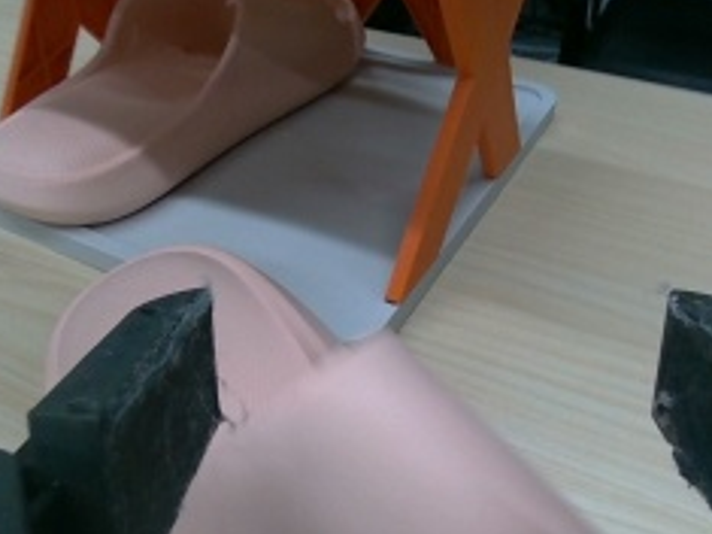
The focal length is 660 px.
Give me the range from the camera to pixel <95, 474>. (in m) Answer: roughly 0.066 meters
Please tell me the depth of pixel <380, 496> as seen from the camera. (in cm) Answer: roughly 20.8 centimeters
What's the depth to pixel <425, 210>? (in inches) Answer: roughly 9.9 inches
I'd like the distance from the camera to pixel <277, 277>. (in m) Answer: roughly 0.276 meters
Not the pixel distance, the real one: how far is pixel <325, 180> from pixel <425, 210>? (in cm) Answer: roughly 9.4 centimeters
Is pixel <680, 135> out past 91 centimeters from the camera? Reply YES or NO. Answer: NO
